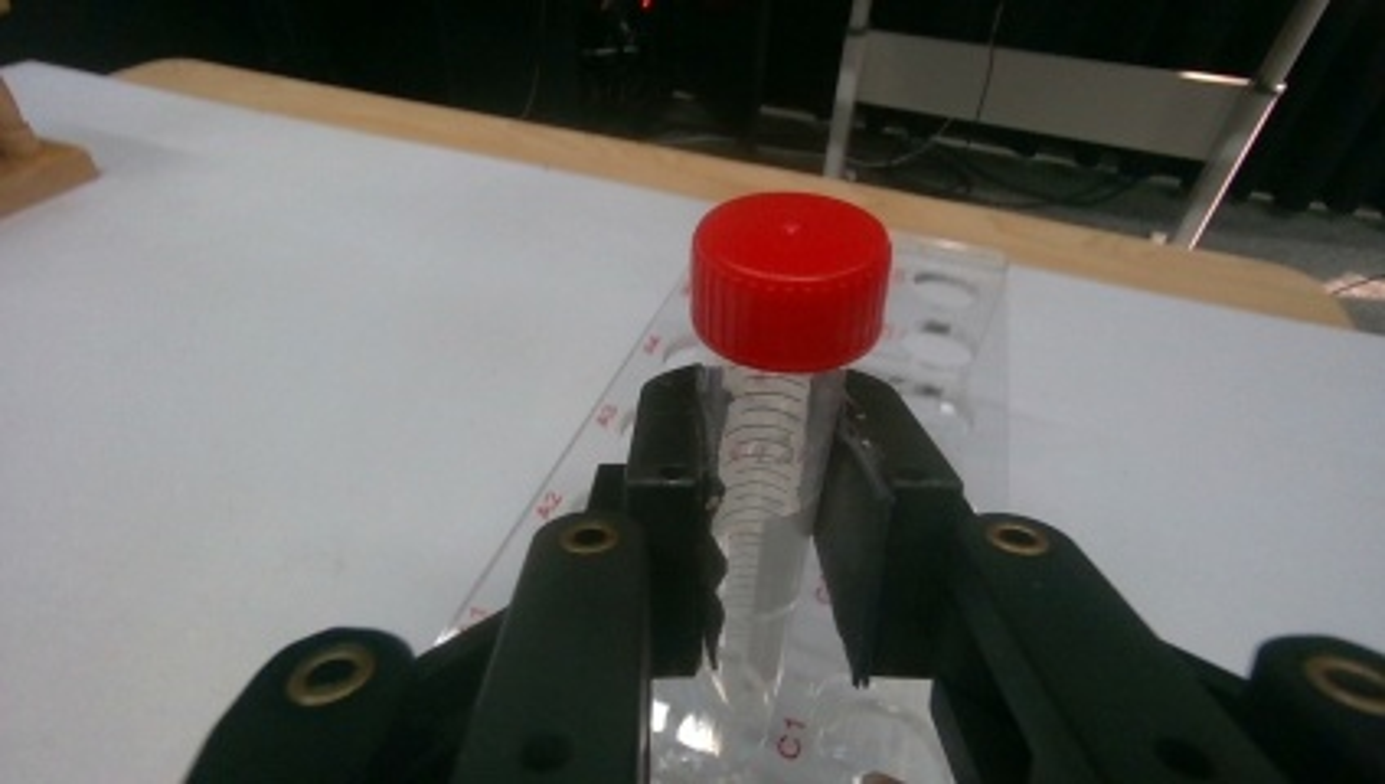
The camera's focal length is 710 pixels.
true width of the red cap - 0.6 inches
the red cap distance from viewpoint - 2.3 inches
